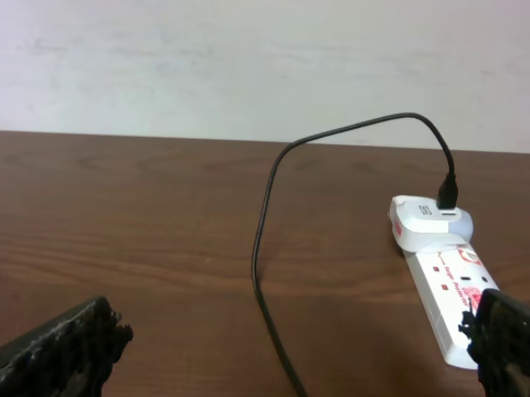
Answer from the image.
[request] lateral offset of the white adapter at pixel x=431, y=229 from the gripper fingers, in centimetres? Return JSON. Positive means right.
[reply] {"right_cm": 13.1}
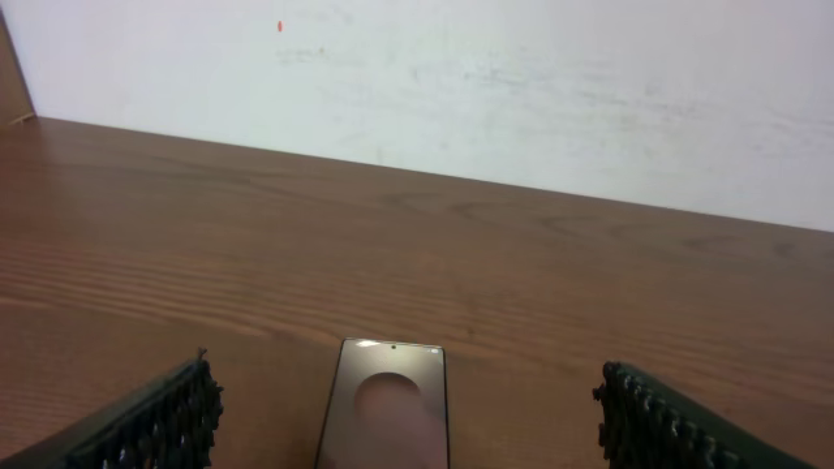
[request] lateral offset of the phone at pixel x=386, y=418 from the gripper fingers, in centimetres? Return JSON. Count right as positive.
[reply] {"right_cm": -2.1}
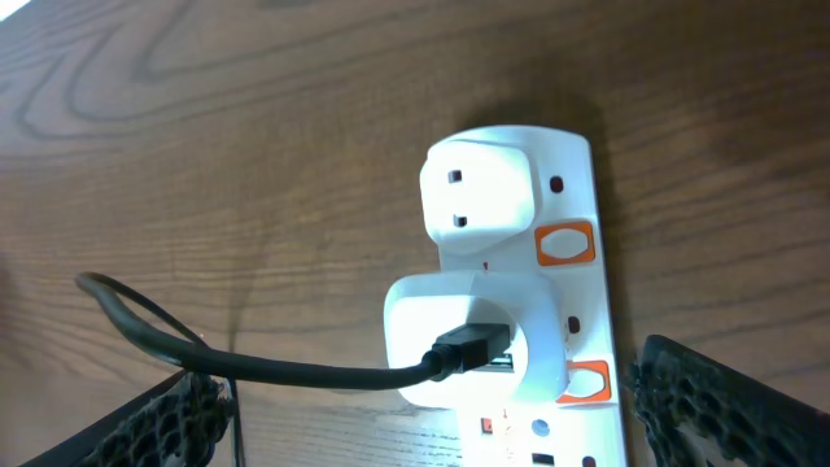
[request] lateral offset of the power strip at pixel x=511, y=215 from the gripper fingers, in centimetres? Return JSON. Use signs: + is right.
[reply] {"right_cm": 3.9}
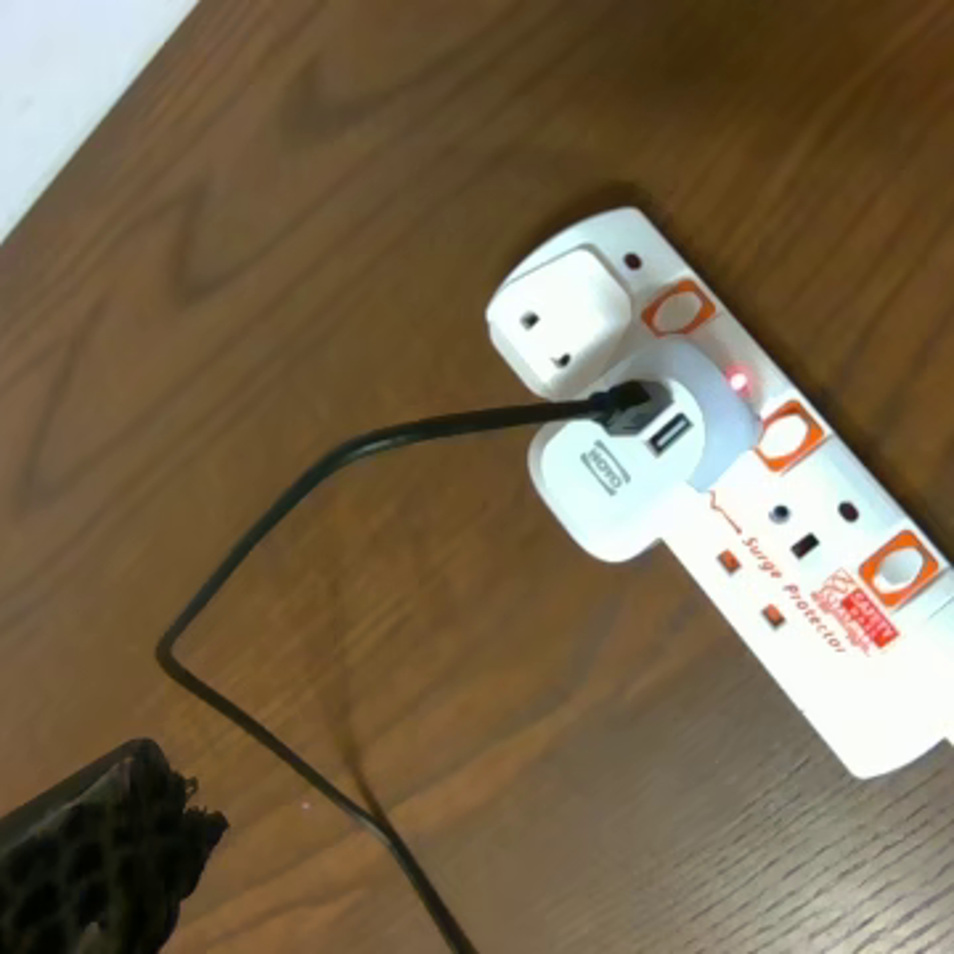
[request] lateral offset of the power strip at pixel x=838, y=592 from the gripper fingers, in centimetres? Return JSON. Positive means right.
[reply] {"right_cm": 8.1}
